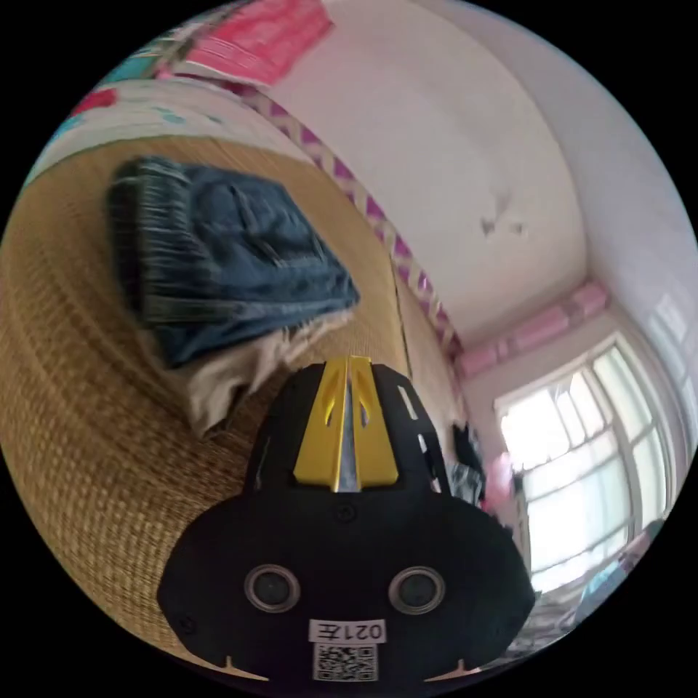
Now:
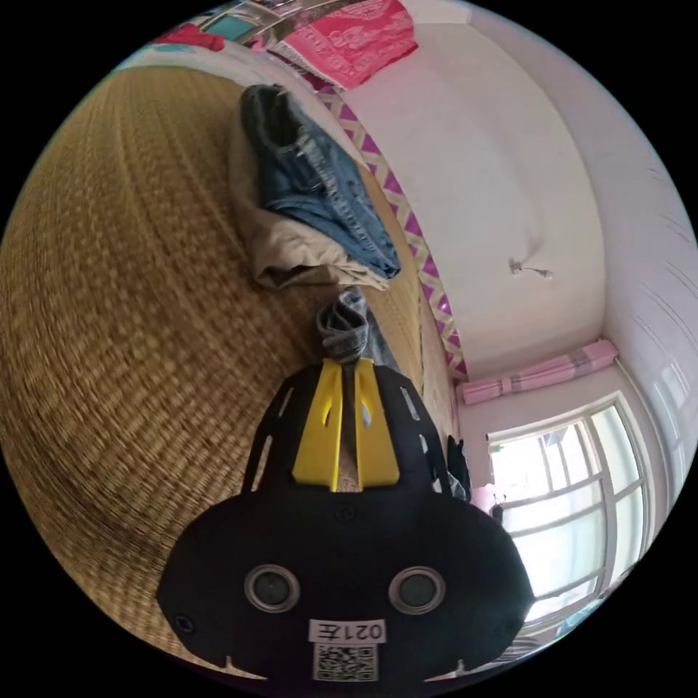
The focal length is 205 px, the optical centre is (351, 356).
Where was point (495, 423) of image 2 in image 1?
[499, 390]
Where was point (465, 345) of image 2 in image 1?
[454, 317]
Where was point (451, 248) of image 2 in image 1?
[419, 224]
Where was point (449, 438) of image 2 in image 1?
[454, 425]
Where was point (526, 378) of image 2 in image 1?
[521, 337]
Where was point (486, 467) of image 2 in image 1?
[498, 438]
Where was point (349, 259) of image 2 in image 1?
[292, 333]
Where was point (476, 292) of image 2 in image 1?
[454, 263]
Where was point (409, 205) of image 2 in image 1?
[365, 189]
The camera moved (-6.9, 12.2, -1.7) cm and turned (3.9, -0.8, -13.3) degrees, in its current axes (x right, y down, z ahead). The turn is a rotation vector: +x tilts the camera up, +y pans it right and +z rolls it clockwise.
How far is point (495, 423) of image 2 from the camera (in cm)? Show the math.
Match in image 1: (499, 390)
Lens distortion: too large to triangulate
Depth by eye ≈ 200.0 cm
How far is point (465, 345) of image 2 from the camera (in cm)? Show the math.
Match in image 1: (454, 317)
Lens distortion: too large to triangulate
Depth by eye ≈ 234.3 cm
